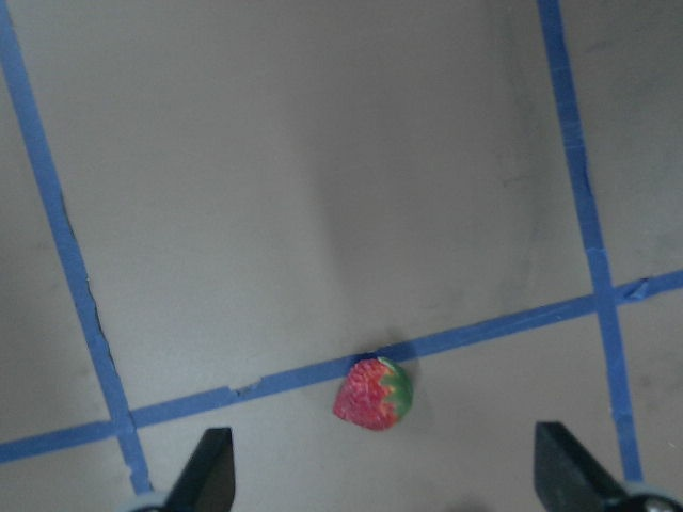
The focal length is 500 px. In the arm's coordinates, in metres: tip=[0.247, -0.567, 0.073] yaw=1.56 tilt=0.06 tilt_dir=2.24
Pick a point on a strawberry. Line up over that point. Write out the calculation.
Strawberry: at (374, 394)
Going straight down, the gripper lands at: (365, 377)
Offset right in the image: about 0.003 m
Offset up in the image: about -0.006 m
Image right, in the arm's axes = (cos(yaw), sin(yaw)) = (cos(1.56), sin(1.56)) = (0.011, 1.000)
Image up, in the arm's axes = (-sin(yaw), cos(yaw)) = (-1.000, 0.011)
Move = offset right * image right + offset up * image up = 0.003 * (0.011, 1.000) + (-0.006) * (-1.000, 0.011) = (0.006, 0.003) m
Goal = tip + move = (0.247, -0.567) + (0.006, 0.003) = (0.253, -0.564) m
Length of the move = sqrt(0.006^2 + 0.003^2) = 0.007 m
Lined up before moving (within 0.02 m)? 0.007 < 0.02, so yes
